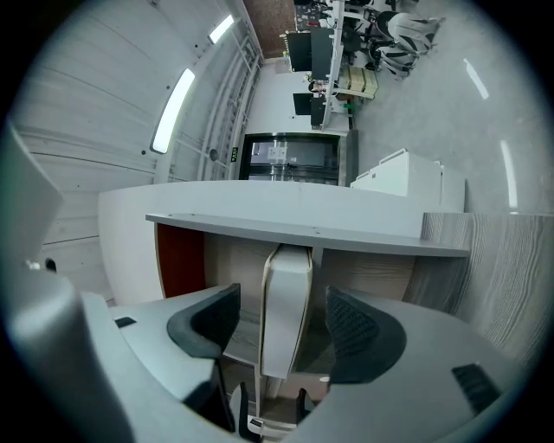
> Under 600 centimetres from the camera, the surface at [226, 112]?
yes
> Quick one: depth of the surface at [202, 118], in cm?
Somewhere near 176.6 centimetres.
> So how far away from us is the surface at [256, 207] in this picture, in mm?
Roughly 288 millimetres.
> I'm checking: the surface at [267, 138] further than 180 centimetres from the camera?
yes
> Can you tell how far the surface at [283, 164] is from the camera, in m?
It's 3.079 metres away.
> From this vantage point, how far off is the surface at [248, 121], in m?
Around 3.009 metres.
